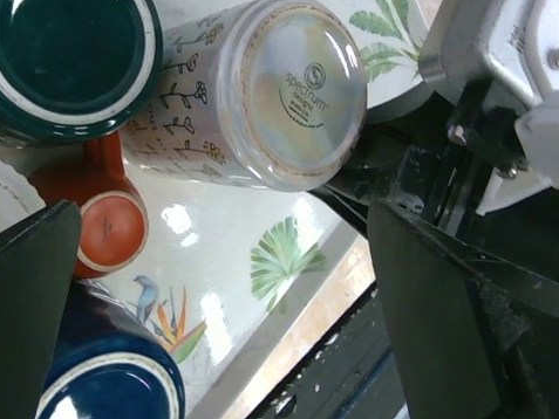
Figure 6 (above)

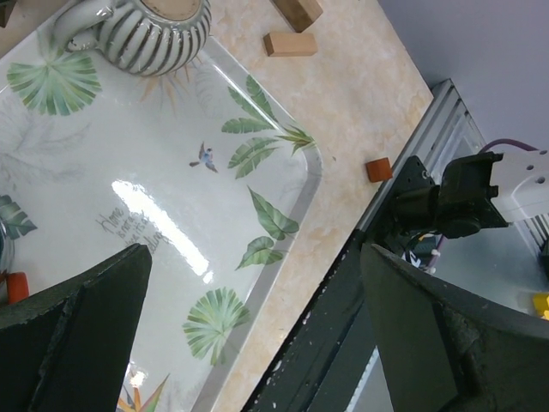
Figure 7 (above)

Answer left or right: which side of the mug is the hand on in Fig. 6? Right.
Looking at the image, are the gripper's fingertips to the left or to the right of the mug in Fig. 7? Right.
